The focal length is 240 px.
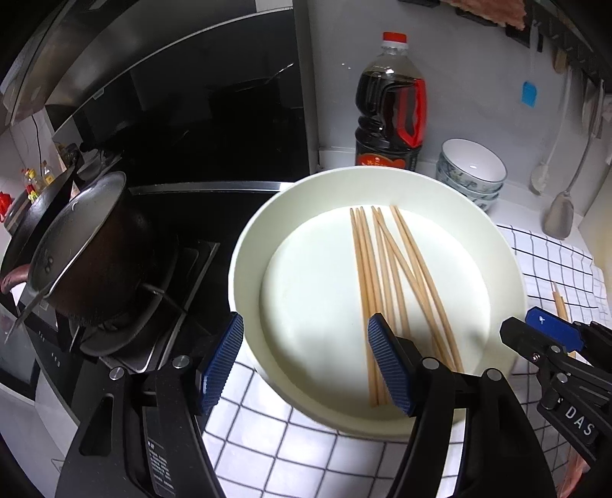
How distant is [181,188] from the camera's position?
1.430 feet

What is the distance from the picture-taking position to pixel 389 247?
0.263 m

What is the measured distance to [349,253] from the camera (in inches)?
10.49

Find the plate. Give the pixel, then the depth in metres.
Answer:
(245, 245), 0.217 metres

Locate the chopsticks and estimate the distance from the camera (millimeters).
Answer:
(386, 276), 240 millimeters

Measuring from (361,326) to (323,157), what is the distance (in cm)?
31.9

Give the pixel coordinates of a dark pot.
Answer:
[88,249]

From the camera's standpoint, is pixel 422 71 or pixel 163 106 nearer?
pixel 422 71

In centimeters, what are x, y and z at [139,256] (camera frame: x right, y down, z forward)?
(-18.5, 0.1, 21.3)

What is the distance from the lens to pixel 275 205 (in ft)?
0.824

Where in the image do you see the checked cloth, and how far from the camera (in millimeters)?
[268, 441], 162 millimeters

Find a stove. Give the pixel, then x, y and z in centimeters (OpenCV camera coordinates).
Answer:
(161, 307), at (-16.9, 5.9, 23.1)

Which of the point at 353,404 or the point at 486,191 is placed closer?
the point at 353,404

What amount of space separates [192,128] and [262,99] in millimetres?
144

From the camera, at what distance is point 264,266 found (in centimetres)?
25.6

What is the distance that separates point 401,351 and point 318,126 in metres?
0.399

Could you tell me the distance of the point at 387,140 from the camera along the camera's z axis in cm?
27.2

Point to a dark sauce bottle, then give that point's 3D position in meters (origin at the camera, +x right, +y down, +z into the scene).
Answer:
(390, 111), at (0.107, -0.182, 0.242)

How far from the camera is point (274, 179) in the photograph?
387mm

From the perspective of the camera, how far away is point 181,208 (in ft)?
1.301

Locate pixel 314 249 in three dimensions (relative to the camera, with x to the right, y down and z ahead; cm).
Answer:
(1.0, -0.8, 27.4)

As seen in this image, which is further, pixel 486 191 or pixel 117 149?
pixel 117 149

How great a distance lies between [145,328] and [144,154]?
38.0cm
